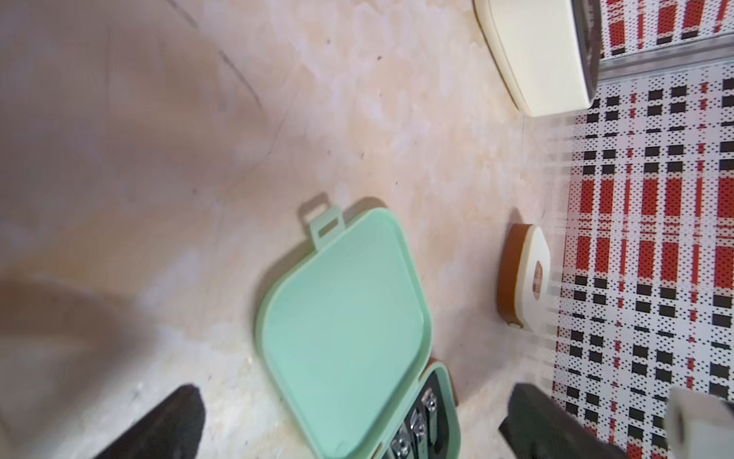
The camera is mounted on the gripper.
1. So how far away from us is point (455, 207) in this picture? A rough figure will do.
272 mm, roughly.
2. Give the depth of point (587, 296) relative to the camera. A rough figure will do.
That's 706 mm.
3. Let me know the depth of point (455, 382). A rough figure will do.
295 mm or so.
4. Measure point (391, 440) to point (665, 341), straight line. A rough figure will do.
My estimate is 697 mm.
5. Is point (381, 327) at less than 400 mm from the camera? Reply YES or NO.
YES
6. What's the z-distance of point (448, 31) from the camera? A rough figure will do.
It's 243 mm away.
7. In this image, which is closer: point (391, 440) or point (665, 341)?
Point (391, 440) is closer to the camera.
